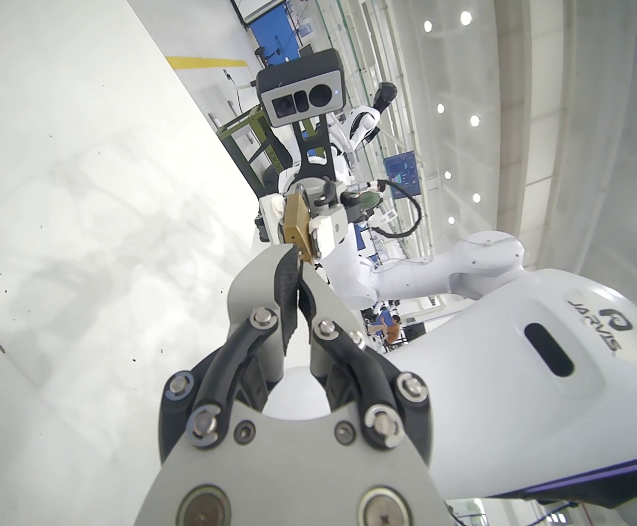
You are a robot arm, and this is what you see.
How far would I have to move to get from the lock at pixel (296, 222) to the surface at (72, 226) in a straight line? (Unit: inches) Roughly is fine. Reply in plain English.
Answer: Roughly 9 inches in a straight line.
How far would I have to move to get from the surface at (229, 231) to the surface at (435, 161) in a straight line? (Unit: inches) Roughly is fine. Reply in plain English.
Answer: That's roughly 234 inches.
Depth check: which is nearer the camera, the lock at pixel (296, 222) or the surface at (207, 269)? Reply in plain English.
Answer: The lock at pixel (296, 222), by the look of it.
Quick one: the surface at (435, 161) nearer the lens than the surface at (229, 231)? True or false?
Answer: false
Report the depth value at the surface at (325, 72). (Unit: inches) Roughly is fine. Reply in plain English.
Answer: 7 inches, roughly.
